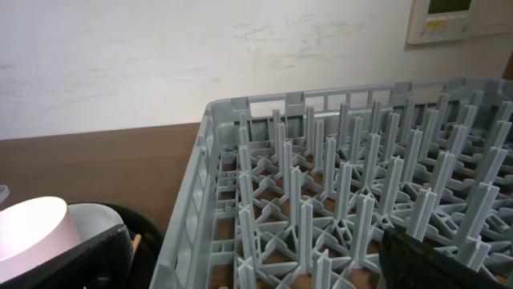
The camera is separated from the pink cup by 24.8 cm.
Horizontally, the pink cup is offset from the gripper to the left.
